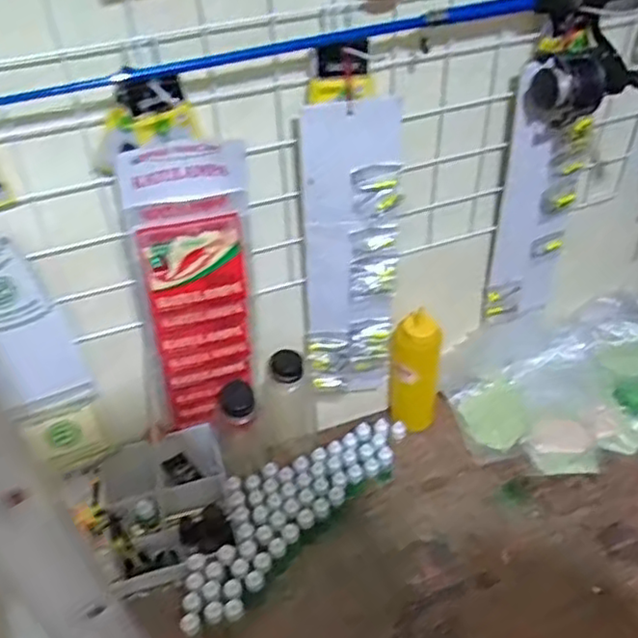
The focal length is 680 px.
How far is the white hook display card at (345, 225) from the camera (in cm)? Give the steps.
Opposite edges: (350, 101), (350, 391)
Actual span ≈ 32.6 cm
Apparent span = 391 - 101 = 290 px
Depth = focal length · actual span / apparent span = 680 · 32.6 / 290 = 76.4 cm
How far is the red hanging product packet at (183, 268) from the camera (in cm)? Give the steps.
Opposite edges: (179, 140), (194, 425)
Actual span ≈ 30.3 cm
Apparent span = √((194 - 179)² + (425 - 140)²) = 285 px
Depth = focal length · actual span / apparent span = 680 · 30.3 / 285 = 72.3 cm
